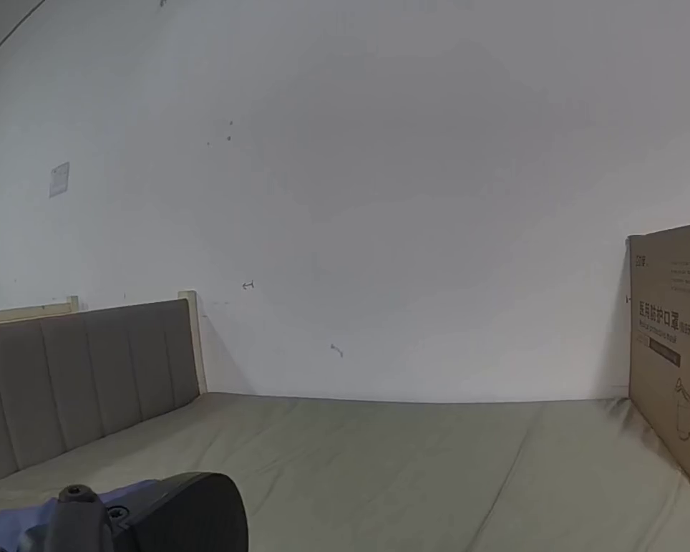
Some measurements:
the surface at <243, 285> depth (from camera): 1.5 metres
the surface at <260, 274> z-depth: 1.5 metres
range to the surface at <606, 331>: 1.0 metres
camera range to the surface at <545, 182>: 1.1 metres
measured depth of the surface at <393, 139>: 1.3 metres
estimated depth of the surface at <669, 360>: 0.7 metres
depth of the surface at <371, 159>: 1.3 metres
